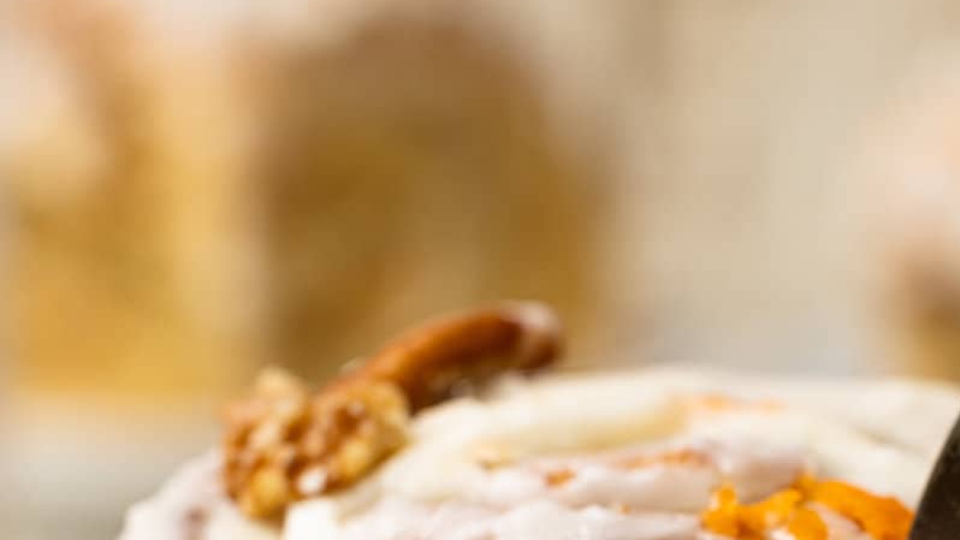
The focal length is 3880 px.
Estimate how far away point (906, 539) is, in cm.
36.6
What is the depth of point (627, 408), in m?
0.386
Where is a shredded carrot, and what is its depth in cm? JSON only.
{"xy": [806, 518], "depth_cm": 36.6}
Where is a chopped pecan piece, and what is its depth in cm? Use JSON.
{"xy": [368, 403], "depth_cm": 38.6}
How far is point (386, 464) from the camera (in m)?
0.383
